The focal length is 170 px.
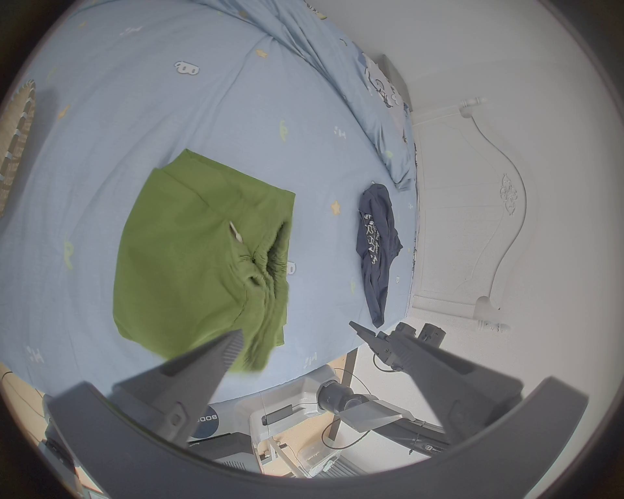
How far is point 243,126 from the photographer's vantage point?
0.849 ft

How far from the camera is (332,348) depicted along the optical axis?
17.73 inches

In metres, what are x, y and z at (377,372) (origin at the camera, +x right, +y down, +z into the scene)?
(0.509, 0.956, 1.080)

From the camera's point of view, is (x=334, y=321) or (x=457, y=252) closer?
(x=334, y=321)

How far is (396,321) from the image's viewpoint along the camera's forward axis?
774mm

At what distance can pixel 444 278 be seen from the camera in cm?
80.1

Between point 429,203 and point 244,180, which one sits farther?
point 429,203

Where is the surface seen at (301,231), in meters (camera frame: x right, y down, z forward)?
(-0.023, -0.040, 0.362)

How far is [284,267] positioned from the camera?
32.5cm

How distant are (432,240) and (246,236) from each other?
102.0 cm

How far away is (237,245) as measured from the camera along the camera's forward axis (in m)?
0.256

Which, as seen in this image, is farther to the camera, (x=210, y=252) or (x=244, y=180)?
(x=244, y=180)

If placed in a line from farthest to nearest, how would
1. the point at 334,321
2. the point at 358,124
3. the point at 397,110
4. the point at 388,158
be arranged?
1. the point at 397,110
2. the point at 388,158
3. the point at 358,124
4. the point at 334,321

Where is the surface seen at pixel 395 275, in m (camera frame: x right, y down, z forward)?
(0.381, 0.119, 0.719)

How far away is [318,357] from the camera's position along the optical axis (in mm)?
411

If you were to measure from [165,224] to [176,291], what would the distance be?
0.094 metres

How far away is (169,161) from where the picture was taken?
188 millimetres

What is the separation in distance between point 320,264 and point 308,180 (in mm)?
198

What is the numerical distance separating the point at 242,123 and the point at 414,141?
1.215 m

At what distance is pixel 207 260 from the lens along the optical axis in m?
0.230

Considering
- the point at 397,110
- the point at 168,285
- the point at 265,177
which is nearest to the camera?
the point at 168,285

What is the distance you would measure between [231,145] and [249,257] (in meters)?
0.202

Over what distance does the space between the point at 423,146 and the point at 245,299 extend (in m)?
1.350
